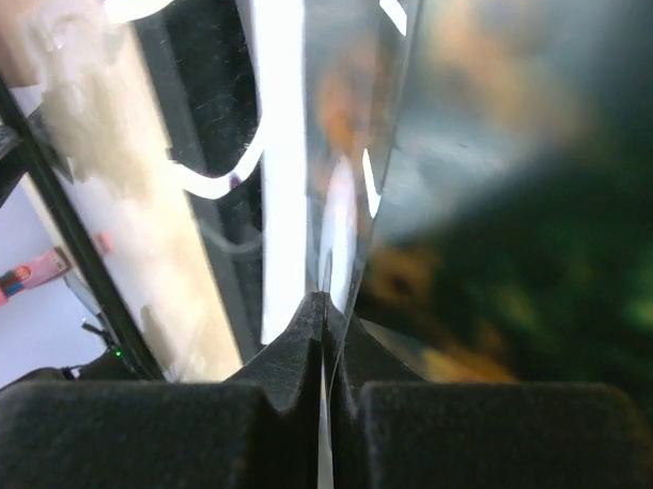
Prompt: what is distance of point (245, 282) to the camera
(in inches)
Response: Somewhere near 7.9in.

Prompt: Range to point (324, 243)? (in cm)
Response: 15.6cm, roughly.

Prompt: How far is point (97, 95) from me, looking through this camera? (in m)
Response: Somewhere near 0.257m.

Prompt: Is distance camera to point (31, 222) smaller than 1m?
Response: yes

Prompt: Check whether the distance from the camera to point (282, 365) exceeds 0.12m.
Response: no

